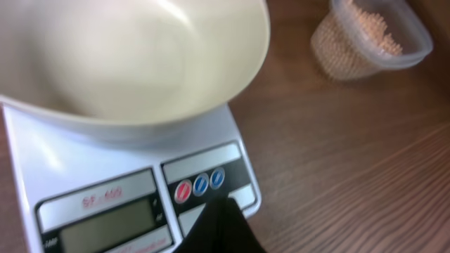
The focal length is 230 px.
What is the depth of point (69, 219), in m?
0.132
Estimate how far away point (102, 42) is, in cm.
16.1
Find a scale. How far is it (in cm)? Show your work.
Pixel: (111, 199)
Opposite edges: (15, 179), (255, 179)
Size in pixels = 255 - 15 = 240 px
True size ~ 16.0 cm
Depth = focal length * true size / size in pixels = 230 * 16.0 / 240 = 15.3 cm
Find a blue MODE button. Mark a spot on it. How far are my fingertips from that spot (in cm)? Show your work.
Where the fingertips would meet: at (223, 207), depth ~ 9.5 cm
Blue MODE button: at (218, 176), depth ~ 18.0 cm
Ahead = object depth - fingertip depth = 18.0 - 9.5 = 8.5 cm
Right of the fingertips ~ -0.5 cm
Down from the fingertips ~ 0.5 cm
Straight-line distance = sqrt(ahead**2 + right**2 + down**2) = sqrt(8.5**2 + (-0.5)**2 + 0.5**2) = 8.5 cm
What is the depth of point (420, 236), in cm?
27.2
